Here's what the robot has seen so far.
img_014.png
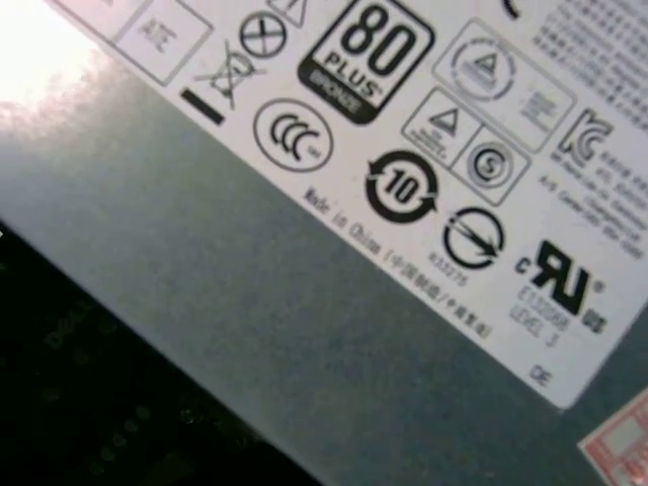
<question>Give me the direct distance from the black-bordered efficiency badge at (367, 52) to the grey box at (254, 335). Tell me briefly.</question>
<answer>Roughly 2.9 centimeters in a straight line.</answer>
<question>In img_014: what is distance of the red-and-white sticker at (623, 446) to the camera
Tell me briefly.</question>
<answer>Estimated at 3.8 centimeters.</answer>
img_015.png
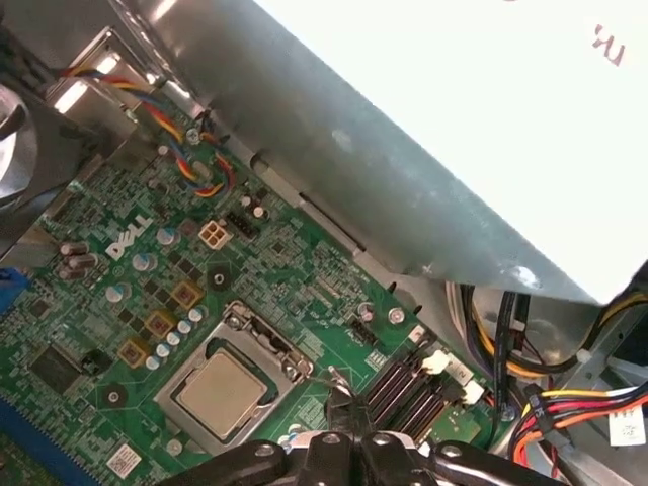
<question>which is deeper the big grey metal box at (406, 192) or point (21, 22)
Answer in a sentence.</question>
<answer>Point (21, 22) is the more distant one.</answer>
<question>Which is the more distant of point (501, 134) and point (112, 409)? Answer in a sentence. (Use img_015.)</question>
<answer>Point (112, 409) is the farther one.</answer>
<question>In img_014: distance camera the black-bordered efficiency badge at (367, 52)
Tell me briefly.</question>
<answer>Around 3.8 centimeters.</answer>
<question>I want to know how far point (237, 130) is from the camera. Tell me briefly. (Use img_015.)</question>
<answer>19.1 centimeters or so.</answer>
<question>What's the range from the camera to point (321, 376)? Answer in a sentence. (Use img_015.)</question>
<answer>Point (321, 376) sits about 19.7 centimeters away.</answer>
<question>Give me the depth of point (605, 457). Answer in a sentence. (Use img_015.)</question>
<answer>I'd say 20.2 centimeters.</answer>
